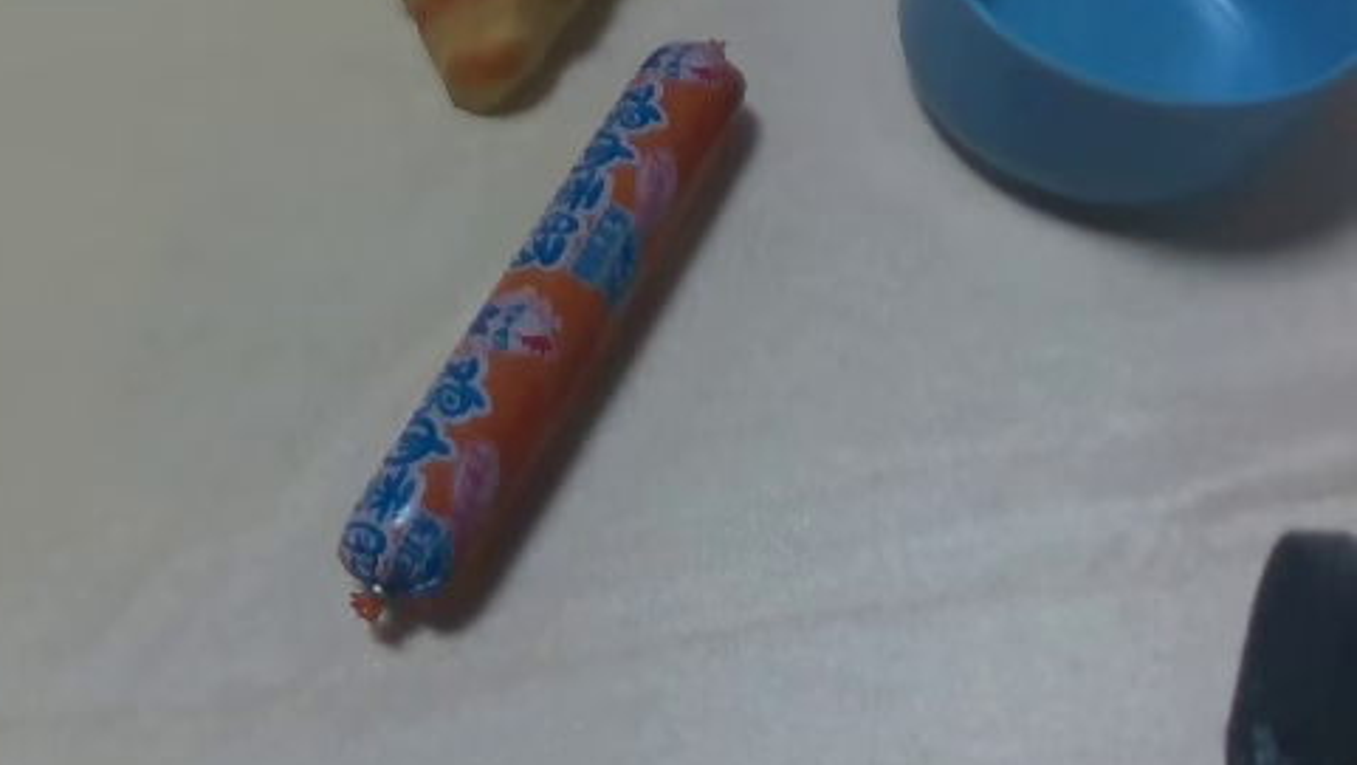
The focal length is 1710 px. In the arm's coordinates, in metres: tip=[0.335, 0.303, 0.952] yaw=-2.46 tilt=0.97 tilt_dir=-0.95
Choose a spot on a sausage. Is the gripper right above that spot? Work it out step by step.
Sausage: at (540, 328)
Where the gripper would land: below the picture
Error right in the picture ≈ 0.032 m
Error up in the picture ≈ 0.153 m
Picture right, in the arm's axes = (cos(yaw), sin(yaw)) = (cos(-2.46), sin(-2.46)) = (-0.777, -0.630)
Picture up, in the arm's axes = (-sin(yaw), cos(yaw)) = (0.630, -0.777)
Move = error right * picture right + error up * picture up = 0.032 * (-0.777, -0.630) + 0.153 * (0.630, -0.777) = (0.072, -0.139) m
Target = tip + move = (0.335, 0.303) + (0.072, -0.139) = (0.407, 0.164) m
Distance to move = sqrt(0.072^2 + (-0.139)^2) = 0.157 m
Lined up (within 0.02 m)? 0.157 >= 0.02, so no
